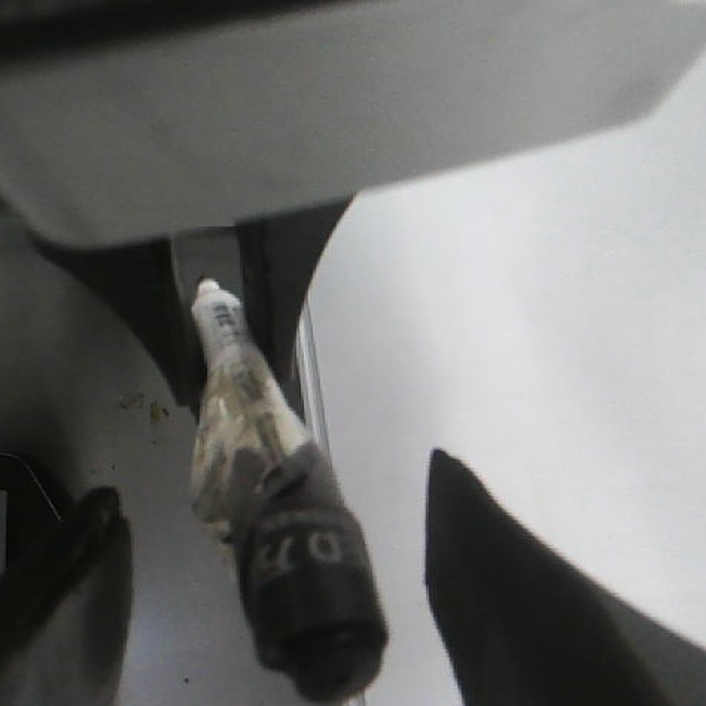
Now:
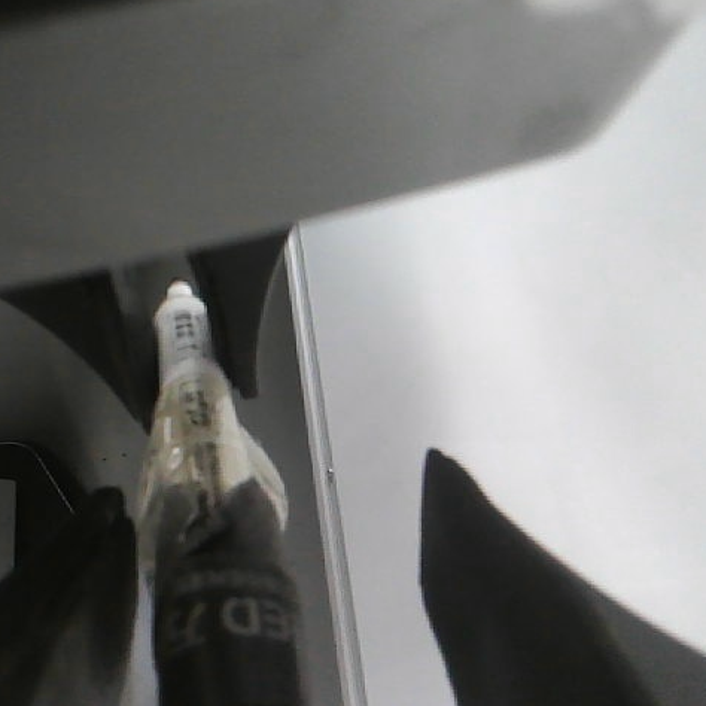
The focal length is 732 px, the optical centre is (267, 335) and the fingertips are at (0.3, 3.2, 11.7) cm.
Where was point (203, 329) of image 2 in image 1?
[241, 319]
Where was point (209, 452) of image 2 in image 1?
[267, 419]
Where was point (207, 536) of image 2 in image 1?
[283, 485]
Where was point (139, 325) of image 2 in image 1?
[185, 313]
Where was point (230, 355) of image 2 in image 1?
[271, 340]
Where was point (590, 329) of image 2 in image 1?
[581, 337]
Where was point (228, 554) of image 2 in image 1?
[307, 497]
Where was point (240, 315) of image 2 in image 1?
[286, 302]
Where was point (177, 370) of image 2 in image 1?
[225, 353]
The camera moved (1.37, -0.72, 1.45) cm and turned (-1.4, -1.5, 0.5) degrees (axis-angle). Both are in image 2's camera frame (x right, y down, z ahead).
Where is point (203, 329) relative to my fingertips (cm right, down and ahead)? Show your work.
Match in image 1: (241, 319)
Lens distortion: small
With the camera's turn undone = (241, 319) rotated by (1.4, 1.5, -0.5) degrees = (260, 301)
Disparity in x = 260 - 203 = 57 px
Pixels from centre = 260 - 267 = -7 px
Depth = (focal length * move right - pixels from centre * move ahead) / disparity = (732 * 1.37 - (-7) * 1.45) / 57 = (1002.84 - (-10.15)) / 57 = 1012.99 / 57 = 17.8 cm
Right of the camera = (x - centre x) * depth / focal length = (203 - 267) * 17.8 / 732 = -1.6 cm
Down from the camera = (y - centre y) * depth / focal length = (329 - 335) * 17.8 / 732 = -0.1 cm
Offset = (right, down, depth) - fingertips = (-1.6, -0.1, 17.8) - (0.3, 3.2, 11.7) = (-1.9, -3.3, 6.1) cm
Would closing now pinch that exact spot? no
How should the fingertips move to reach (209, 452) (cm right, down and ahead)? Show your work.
Match in image 1: (267, 419)
Lens distortion: small
With the camera's turn undone = (267, 419) rotated by (1.4, 1.5, -0.5) degrees = (287, 401)
Disparity in x = 287 - 209 = 78 px
Pixels from centre = 287 - 267 = 20 px
Depth = (focal length * move right - pixels from centre * move ahead) / disparity = (732 * 1.37 - 20 * 1.45) / 78 = (1002.84 - 29) / 78 = 973.84 / 78 = 12.5 cm
Right of the camera = (x - centre x) * depth / focal length = (209 - 267) * 12.5 / 732 = -1.0 cm
Down from the camera = (y - centre y) * depth / focal length = (452 - 335) * 12.5 / 732 = 2.0 cm
Offset = (right, down, depth) - fingertips = (-1.0, 2.0, 12.5) - (0.3, 3.2, 11.7) = (-1.3, -1.2, 0.8) cm
Would closing now pinch that exact spot? maybe
